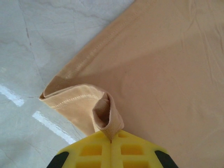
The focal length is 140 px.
the desk at (28, 35) observed depth:
14.0 centimeters
the tan t-shirt at (157, 70) range from camera:
20.2 centimeters
range the point at (24, 126) to the tan t-shirt at (157, 70):
19.0 centimeters
